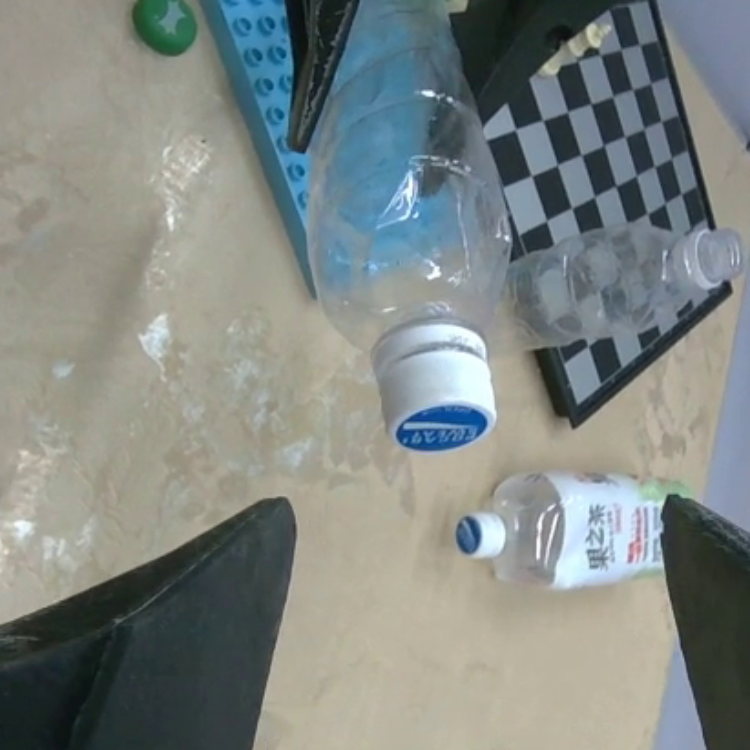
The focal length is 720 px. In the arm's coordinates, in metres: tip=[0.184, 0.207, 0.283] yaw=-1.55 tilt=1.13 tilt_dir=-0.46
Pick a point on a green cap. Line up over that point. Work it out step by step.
Green cap: at (163, 17)
Going straight down, the gripper lands at: (84, 488)
Offset right in the image ≈ 0.024 m
Offset up in the image ≈ 0.240 m
Image right, in the arm's axes = (cos(yaw), sin(yaw)) = (cos(-1.55), sin(-1.55)) = (0.021, -1.000)
Image up, in the arm's axes = (-sin(yaw), cos(yaw)) = (1.000, 0.021)
Move = offset right * image right + offset up * image up = 0.024 * (0.021, -1.000) + 0.240 * (1.000, 0.021) = (0.241, -0.019) m
Target = tip + move = (0.184, 0.207) + (0.241, -0.019) = (0.425, 0.188) m
Length of the move = sqrt(0.241^2 + (-0.019)^2) = 0.242 m
Lined up before the move (within 0.02 m)? 0.242 >= 0.02, so no
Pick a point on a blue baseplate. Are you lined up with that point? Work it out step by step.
Blue baseplate: at (243, 11)
Going straight down, the gripper lands at: (84, 488)
Offset right in the image ≈ 0.064 m
Offset up in the image ≈ 0.258 m
Image right, in the arm's axes = (cos(yaw), sin(yaw)) = (cos(-1.55), sin(-1.55)) = (0.021, -1.000)
Image up, in the arm's axes = (-sin(yaw), cos(yaw)) = (1.000, 0.021)
Move = offset right * image right + offset up * image up = 0.064 * (0.021, -1.000) + 0.258 * (1.000, 0.021) = (0.259, -0.059) m
Target = tip + move = (0.184, 0.207) + (0.259, -0.059) = (0.443, 0.148) m
Length of the move = sqrt(0.259^2 + (-0.059)^2) = 0.266 m
Lined up (within 0.02 m)? 0.266 >= 0.02, so no
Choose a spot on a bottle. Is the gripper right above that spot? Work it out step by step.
Bottle: at (561, 528)
Going straight down, the gripper lands at: (84, 488)
Offset right in the image ≈ 0.278 m
Offset up in the image ≈ -0.031 m
Image right, in the arm's axes = (cos(yaw), sin(yaw)) = (cos(-1.55), sin(-1.55)) = (0.021, -1.000)
Image up, in the arm's axes = (-sin(yaw), cos(yaw)) = (1.000, 0.021)
Move = offset right * image right + offset up * image up = 0.278 * (0.021, -1.000) + (-0.031) * (1.000, 0.021) = (-0.025, -0.279) m
Target = tip + move = (0.184, 0.207) + (-0.025, -0.279) = (0.159, -0.072) m
Length of the move = sqrt((-0.025)^2 + (-0.279)^2) = 0.280 m
Lined up (within 0.02 m)? 0.280 >= 0.02, so no
